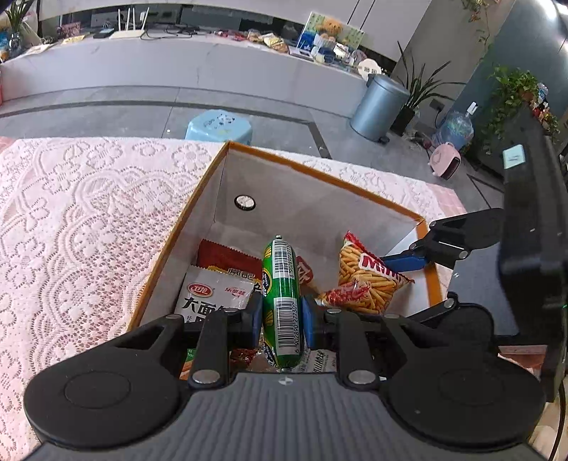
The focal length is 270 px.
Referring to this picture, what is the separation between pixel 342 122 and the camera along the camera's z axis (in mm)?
1585

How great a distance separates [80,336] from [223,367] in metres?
0.221

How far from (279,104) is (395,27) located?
1054 millimetres

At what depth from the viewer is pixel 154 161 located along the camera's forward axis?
33.6 centimetres

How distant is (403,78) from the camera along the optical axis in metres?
1.639

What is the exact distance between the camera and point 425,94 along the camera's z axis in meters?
1.544

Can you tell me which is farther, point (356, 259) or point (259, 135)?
point (259, 135)

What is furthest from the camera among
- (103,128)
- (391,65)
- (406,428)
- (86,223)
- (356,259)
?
(391,65)

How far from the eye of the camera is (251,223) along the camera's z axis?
0.993ft

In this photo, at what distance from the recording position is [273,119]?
4.363 feet

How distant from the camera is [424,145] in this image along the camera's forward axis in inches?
74.05

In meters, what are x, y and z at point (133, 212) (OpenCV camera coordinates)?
(-0.181, -0.031, 0.281)

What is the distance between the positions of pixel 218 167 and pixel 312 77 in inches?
57.99

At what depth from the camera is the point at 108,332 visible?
7.83 inches

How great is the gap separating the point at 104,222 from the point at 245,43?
1.441 m

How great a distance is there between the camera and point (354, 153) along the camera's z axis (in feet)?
4.536

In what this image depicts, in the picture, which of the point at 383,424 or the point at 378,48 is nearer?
the point at 383,424

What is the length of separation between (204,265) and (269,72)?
1450 mm

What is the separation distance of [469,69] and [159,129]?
2.448 meters

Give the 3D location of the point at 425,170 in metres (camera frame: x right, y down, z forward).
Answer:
(0.976, -0.472, 1.617)

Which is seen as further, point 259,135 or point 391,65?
point 391,65

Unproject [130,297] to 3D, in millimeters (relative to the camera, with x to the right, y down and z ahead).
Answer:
(-154, 59, 228)

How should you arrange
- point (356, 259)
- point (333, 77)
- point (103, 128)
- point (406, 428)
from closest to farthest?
point (406, 428) < point (356, 259) < point (103, 128) < point (333, 77)
